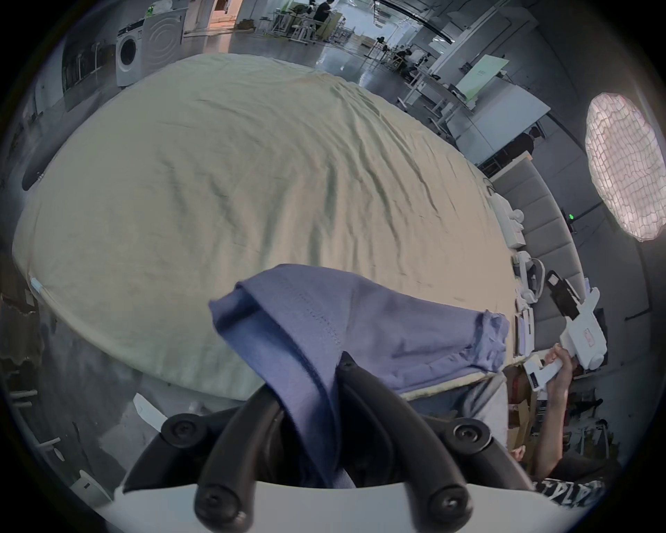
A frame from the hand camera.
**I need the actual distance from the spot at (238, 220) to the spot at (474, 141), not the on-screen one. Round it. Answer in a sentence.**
The distance from the spot at (238, 220) to the spot at (474, 141) is 147 inches.

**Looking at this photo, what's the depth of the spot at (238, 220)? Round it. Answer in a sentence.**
Judging by eye, the spot at (238, 220) is 10 inches from the camera.

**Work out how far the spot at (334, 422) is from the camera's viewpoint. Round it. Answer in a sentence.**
From where the picture was taken, the spot at (334, 422) is about 3 inches away.

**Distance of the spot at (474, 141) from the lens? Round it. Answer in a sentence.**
The spot at (474, 141) has a depth from the camera of 89 inches.

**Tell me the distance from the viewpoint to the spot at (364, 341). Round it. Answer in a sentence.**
The photo places the spot at (364, 341) at a depth of 10 inches.

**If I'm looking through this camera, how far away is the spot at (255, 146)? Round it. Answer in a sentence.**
The scene depth at the spot at (255, 146) is 12 inches.

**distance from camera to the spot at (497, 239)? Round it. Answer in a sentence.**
The camera sees the spot at (497, 239) at a depth of 26 inches.

